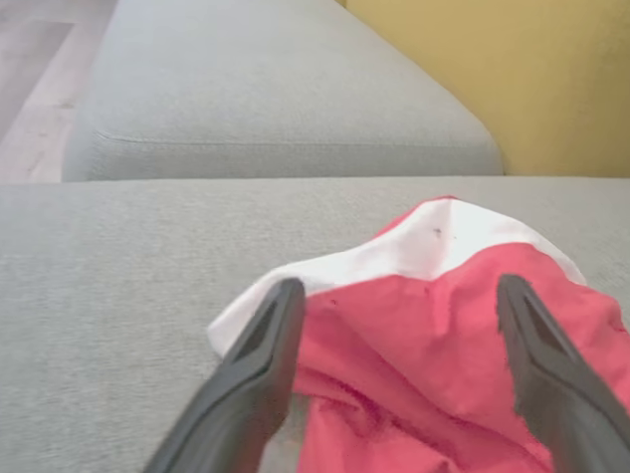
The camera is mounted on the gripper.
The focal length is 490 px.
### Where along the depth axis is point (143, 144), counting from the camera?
22.0in

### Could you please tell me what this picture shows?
A robot gripper's two dark fingers are reaching towards a crumpled piece of fabric lying on a padded surface.

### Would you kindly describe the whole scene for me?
The view is from a gripper, with its two fingers coming in from the bottom edge over a bunched-up cloth. The cloth rests on what looks like upholstered seating, with another cushioned section behind it. A bit of pale, wood-look floor can be seen in the top left corner.

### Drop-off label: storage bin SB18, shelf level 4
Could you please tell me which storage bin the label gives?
SB18

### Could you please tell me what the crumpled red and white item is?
A piece of cloth, possibly a garment.

